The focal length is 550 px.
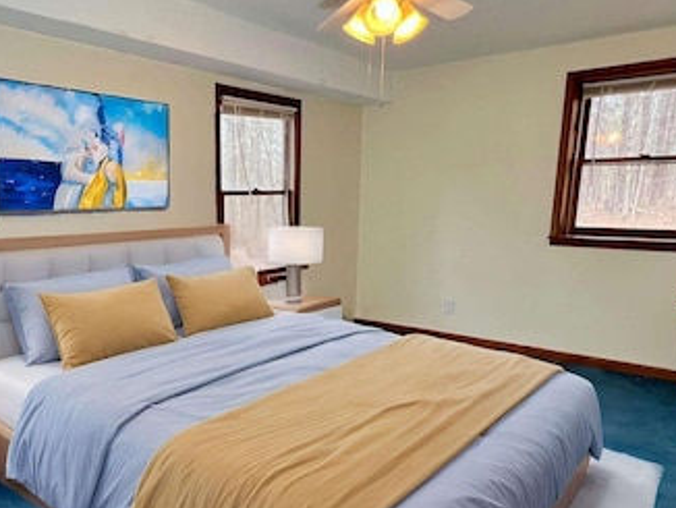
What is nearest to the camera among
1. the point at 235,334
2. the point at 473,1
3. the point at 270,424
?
the point at 270,424

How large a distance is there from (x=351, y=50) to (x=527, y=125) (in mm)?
1565

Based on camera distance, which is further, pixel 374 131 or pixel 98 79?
pixel 374 131

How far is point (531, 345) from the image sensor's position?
5116 millimetres

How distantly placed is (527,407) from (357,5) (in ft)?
5.96

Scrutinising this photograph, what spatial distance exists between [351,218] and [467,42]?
1.89 metres

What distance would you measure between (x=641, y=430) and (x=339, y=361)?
2159mm

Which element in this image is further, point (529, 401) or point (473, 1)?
point (473, 1)

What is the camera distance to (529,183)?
197 inches

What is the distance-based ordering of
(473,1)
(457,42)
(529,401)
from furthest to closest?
1. (457,42)
2. (473,1)
3. (529,401)

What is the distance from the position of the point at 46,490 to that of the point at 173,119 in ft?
8.42

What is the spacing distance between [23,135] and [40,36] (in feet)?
1.83

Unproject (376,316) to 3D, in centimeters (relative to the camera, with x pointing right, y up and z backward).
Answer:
(34, -67, -588)

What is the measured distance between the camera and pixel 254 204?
4533mm

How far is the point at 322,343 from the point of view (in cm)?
296

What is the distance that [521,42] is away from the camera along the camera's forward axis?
4648 millimetres

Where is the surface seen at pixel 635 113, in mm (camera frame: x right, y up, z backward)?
(2139, 1018, -4692)

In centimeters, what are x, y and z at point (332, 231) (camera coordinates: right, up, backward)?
(-10, 20, -546)

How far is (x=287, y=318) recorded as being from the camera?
135 inches

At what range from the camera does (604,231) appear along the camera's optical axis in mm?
4840

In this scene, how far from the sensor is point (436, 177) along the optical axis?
5416 mm

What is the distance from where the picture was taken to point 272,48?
406 centimetres
